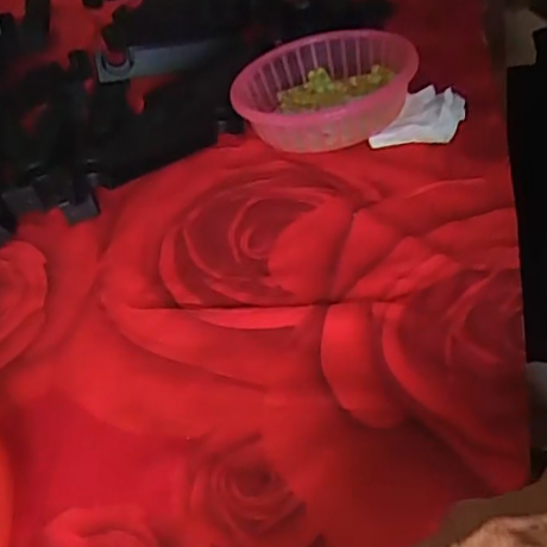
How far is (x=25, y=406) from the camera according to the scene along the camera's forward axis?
0.450 meters

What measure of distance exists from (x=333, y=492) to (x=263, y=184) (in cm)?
31.4

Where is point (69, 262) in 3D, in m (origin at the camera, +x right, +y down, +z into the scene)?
(-0.165, -0.009, 0.564)

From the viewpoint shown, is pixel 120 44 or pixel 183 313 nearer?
pixel 183 313

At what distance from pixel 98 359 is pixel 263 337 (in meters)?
0.115

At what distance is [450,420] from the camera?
0.388 m

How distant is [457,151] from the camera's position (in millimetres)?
599

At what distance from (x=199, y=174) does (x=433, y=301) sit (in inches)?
10.53

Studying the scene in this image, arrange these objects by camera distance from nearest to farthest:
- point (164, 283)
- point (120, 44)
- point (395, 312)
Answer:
point (395, 312) < point (164, 283) < point (120, 44)

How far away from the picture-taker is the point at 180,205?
1.963ft

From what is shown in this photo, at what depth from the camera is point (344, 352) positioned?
44.1 centimetres

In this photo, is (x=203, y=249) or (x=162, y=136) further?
(x=162, y=136)

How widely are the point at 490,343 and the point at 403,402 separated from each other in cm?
7.1

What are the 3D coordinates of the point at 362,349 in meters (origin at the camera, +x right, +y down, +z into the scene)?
(0.056, 0.048, 0.438)

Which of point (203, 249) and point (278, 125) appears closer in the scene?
point (203, 249)

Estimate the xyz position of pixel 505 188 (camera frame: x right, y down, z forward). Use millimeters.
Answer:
(182, -66, 544)

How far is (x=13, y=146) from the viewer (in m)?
0.677

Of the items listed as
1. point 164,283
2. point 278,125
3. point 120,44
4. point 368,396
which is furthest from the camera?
point 120,44

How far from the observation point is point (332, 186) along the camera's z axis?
0.583 metres

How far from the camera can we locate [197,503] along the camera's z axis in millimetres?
377

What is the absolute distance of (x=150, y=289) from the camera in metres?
0.519

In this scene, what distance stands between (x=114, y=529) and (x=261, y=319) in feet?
0.557
